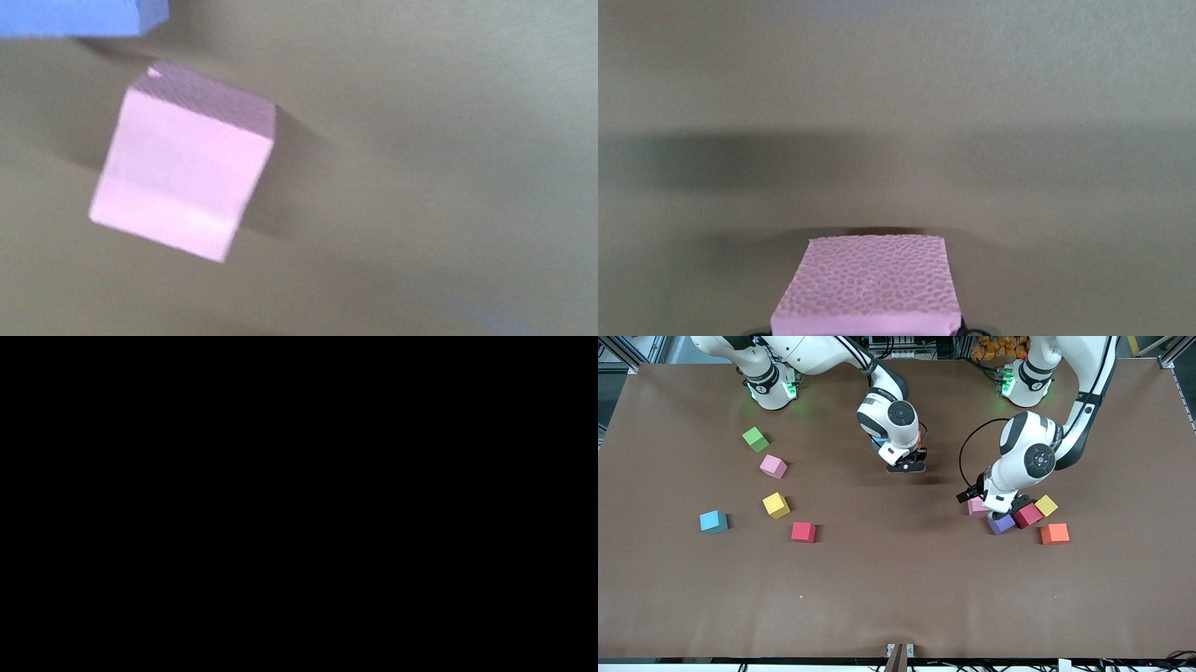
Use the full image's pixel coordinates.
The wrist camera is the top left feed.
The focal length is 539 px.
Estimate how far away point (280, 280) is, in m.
0.31
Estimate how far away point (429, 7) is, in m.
0.25
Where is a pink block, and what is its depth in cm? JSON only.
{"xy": [183, 162], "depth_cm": 21.6}
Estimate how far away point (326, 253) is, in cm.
30.4
